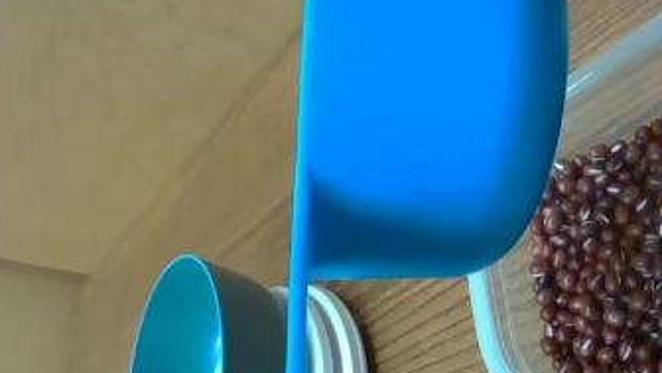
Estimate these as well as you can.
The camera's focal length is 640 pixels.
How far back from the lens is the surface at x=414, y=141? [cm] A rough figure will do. About 10 cm
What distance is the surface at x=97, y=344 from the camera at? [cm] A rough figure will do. About 98 cm
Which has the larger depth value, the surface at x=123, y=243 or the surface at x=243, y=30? The surface at x=123, y=243
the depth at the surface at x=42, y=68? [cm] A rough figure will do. About 64 cm
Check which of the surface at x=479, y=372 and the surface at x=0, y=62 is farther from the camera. The surface at x=0, y=62
